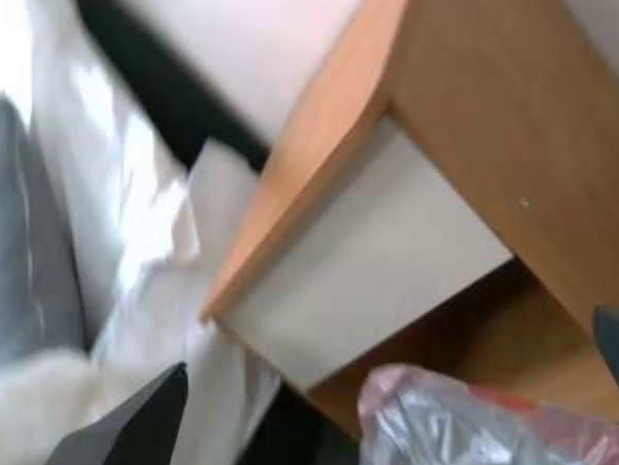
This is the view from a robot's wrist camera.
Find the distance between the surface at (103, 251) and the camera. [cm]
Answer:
81.2 cm
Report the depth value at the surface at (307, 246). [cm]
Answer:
50.4 cm
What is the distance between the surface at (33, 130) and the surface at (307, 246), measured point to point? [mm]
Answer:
529 mm
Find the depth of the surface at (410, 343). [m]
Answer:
0.816 m
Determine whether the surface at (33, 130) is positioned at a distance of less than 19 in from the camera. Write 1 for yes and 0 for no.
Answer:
0
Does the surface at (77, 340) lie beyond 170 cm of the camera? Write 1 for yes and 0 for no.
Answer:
0
